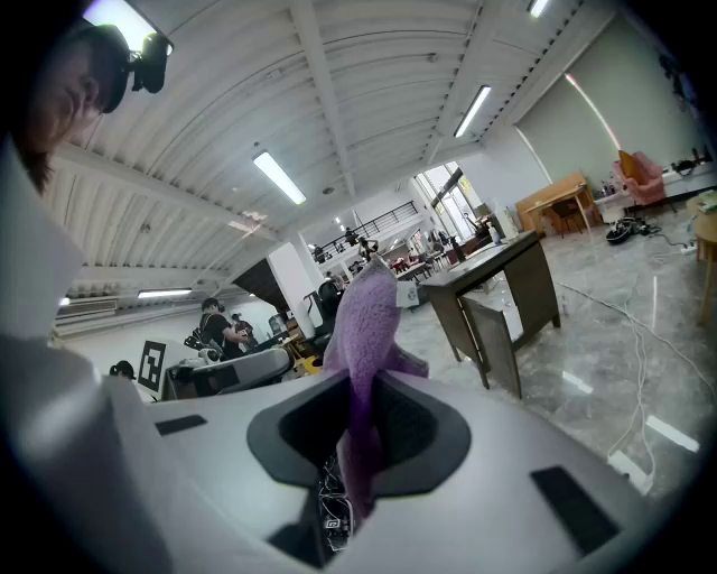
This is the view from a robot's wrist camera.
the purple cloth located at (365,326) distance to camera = 10.6 cm
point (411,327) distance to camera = 260.9 cm
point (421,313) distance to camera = 300.9 cm
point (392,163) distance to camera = 312.4 cm
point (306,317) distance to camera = 404.3 cm
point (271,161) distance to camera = 145.2 cm
